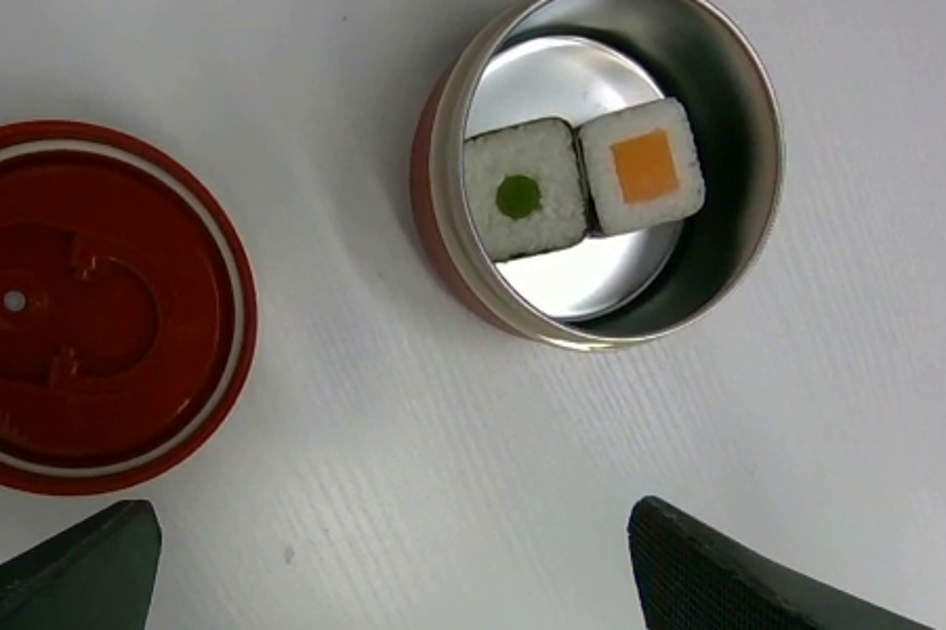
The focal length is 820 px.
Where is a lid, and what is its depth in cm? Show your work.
Pixel: (64, 299)
Endpoints: (60, 122), (60, 492)
Size in pixels = 492 - 122 = 370 px
Real size ≈ 11.7 cm
Distance from the camera = focal length × real size / size in pixels = 820 × 11.7 / 370 = 25.9 cm
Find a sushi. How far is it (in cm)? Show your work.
Pixel: (522, 171)
Endpoints: (512, 127), (538, 252)
Size in pixels = √((538 - 512)² + (252 - 127)²) = 128 px
Real size ≈ 4.0 cm
Distance from the camera = focal length × real size / size in pixels = 820 × 4.0 / 128 = 25.6 cm
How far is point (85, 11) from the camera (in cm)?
25.8
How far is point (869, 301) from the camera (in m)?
0.336
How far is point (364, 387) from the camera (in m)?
0.296
